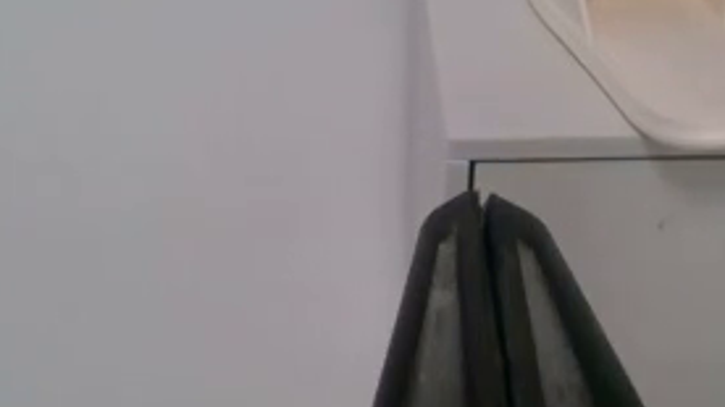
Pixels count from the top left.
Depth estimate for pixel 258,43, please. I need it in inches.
24.6 inches
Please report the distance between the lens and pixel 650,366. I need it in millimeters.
417 millimeters
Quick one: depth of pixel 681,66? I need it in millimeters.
357 millimeters
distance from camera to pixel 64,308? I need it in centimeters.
75.4 centimeters
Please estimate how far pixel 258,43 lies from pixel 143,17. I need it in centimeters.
8.1 centimeters
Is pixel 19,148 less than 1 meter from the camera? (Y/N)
Y
